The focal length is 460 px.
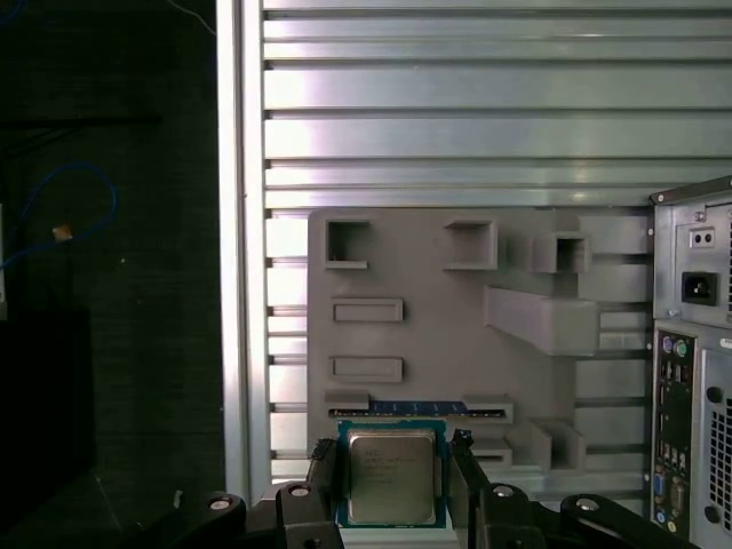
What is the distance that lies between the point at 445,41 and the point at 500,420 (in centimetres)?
30.4

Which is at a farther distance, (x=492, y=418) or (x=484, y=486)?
(x=492, y=418)

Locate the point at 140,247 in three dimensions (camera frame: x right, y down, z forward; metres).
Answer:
(-0.606, -0.090, 1.219)

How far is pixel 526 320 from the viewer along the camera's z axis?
264 millimetres

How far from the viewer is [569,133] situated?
0.368 meters

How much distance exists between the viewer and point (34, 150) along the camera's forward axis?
1.209m

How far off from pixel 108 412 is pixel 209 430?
0.934 feet

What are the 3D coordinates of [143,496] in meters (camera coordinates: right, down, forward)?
(-0.613, 0.600, 1.245)

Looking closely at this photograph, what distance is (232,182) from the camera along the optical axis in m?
0.367

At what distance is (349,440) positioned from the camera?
15.9 cm

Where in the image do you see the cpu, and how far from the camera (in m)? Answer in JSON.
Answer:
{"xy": [395, 476], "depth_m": 0.157}

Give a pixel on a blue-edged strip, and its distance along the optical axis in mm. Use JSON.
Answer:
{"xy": [419, 408], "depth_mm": 361}

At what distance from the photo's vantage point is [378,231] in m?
0.365

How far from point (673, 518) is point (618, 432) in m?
0.068

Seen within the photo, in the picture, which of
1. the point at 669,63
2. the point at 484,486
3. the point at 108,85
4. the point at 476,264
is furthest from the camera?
the point at 108,85

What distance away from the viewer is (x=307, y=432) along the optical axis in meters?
0.376

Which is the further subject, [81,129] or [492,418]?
[81,129]

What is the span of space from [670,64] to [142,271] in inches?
47.88

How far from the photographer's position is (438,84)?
367 mm
